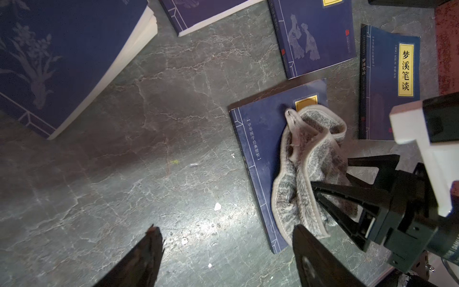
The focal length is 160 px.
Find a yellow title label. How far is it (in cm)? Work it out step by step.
Location: (405, 48)
Endpoints: (405, 96), (406, 44)
Size in the image = √((406 - 405)² + (96 - 44)²) = 52 px
True size ≈ 9.3 cm
Depth = focal length × true size / size in the image = 160 × 9.3 / 52 = 28.6 cm
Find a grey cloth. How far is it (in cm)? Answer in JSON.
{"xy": [313, 159], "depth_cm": 20.7}
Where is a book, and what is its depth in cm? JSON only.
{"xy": [389, 51], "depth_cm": 29.7}
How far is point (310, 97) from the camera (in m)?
0.217
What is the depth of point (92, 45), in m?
0.127
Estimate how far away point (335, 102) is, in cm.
26.3
